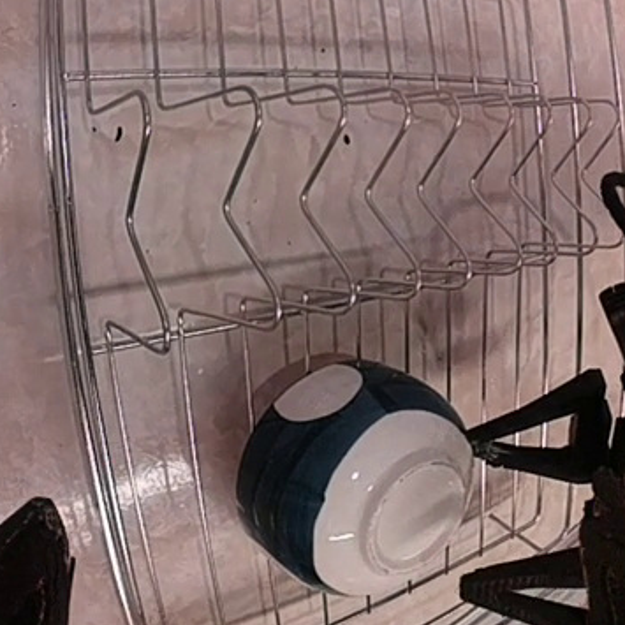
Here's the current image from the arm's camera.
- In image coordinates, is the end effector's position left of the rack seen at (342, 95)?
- yep
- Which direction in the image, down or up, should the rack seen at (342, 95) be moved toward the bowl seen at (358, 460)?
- down
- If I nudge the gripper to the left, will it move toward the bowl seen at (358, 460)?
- nope
